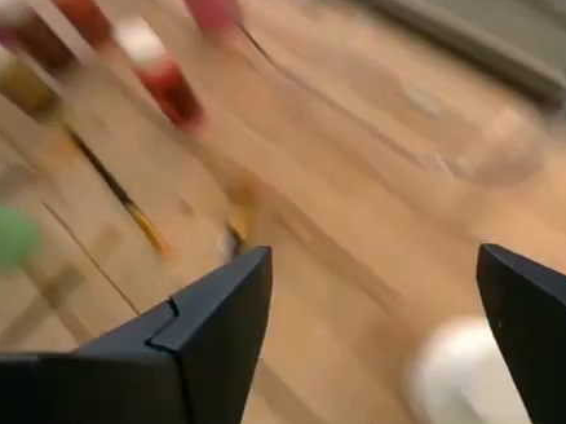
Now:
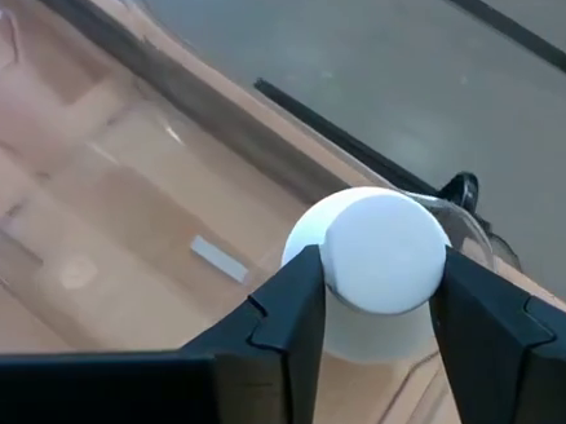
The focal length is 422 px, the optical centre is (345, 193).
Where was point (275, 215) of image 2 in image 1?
[454, 75]
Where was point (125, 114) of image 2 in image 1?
[350, 22]
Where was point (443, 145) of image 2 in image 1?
hidden
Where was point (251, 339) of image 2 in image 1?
on the gripper
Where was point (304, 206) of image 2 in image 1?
[473, 70]
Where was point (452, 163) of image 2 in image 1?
hidden
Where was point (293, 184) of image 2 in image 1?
[466, 56]
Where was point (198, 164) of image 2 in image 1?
[399, 48]
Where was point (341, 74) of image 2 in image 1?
hidden
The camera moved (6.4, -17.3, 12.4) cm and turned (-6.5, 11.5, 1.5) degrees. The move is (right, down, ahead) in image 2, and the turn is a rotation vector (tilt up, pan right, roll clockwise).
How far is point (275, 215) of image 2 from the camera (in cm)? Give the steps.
Same point in image 1: (454, 75)
Lens distortion: small
Corrected for the turn = (454, 75) rotated by (6.5, -11.5, -1.5) degrees = (366, 24)
Disparity in y = 24 − 215 = -191 px
Pixels from centre = 24 − 193 = -169 px
Depth = (focal length × move down − pixels from centre × move ahead) / disparity = (422 × (-17.3) − (-169) × 12.4) / (-191) = (-7300.6 − (-2095.6)) / (-191) = -5205 / (-191) = 27.3 cm
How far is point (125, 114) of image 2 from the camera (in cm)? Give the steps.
Same point in image 1: (350, 22)
Lens distortion: small
Corrected for the turn = (350, 22) rotated by (6.5, -11.5, -1.5) degrees = (257, -40)
Disparity in y = -40 − 114 = -154 px
Pixels from centre = -40 − 193 = -233 px
Depth = (focal length × move down − pixels from centre × move ahead) / disparity = (422 × (-17.3) − (-233) × 12.4) / (-154) = (-7300.6 − (-2889.2)) / (-154) = -4411.4 / (-154) = 28.6 cm
